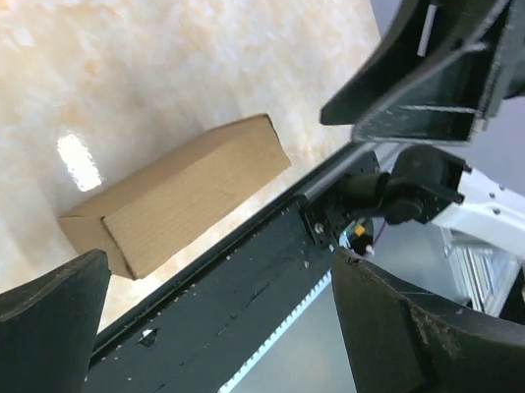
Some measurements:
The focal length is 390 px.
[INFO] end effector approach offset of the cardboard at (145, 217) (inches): 3.3
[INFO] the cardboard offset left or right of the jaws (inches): 2.0 to the left
